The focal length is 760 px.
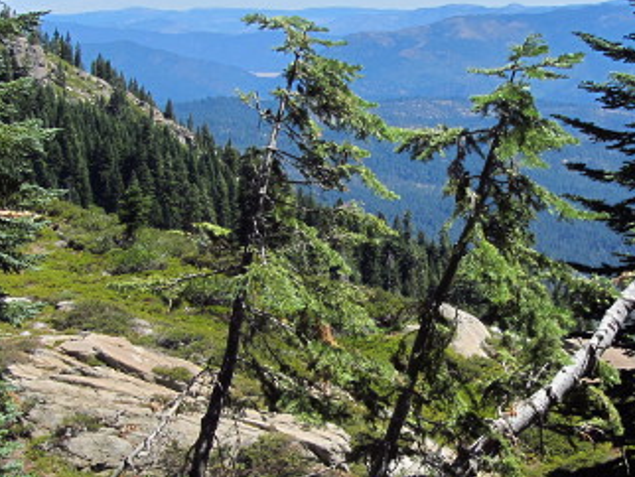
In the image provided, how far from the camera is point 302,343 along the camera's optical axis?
867cm

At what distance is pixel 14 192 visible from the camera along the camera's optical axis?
1448 cm

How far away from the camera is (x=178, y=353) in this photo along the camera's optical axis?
34.0 m

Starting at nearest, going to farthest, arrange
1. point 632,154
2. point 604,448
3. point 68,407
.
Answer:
1. point 632,154
2. point 68,407
3. point 604,448

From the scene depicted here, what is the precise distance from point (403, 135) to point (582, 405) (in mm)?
4776

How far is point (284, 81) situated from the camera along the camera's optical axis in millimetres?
9741

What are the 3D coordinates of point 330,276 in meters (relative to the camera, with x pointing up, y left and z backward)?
(-0.49, -0.18, -9.45)

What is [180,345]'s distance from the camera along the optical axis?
35.3 meters

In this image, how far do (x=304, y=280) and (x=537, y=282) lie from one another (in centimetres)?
280

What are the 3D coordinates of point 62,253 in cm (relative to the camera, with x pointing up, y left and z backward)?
(-135, 2095, -6538)

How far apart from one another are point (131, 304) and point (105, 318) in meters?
8.79

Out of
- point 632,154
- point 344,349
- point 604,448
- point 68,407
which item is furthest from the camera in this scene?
point 604,448

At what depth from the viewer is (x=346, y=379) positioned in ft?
26.9

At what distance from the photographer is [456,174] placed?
7.08 metres

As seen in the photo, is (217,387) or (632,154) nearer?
(217,387)

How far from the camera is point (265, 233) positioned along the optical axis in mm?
9077

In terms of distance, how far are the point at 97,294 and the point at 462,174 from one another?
40157mm

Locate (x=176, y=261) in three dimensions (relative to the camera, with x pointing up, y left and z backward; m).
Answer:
(-0.33, 1.90, -10.59)

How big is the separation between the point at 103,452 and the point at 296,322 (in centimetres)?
1429

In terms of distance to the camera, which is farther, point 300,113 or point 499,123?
point 300,113

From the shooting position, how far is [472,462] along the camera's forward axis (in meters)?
8.07

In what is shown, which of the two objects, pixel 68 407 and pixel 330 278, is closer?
pixel 330 278

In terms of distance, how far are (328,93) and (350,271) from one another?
6.85ft
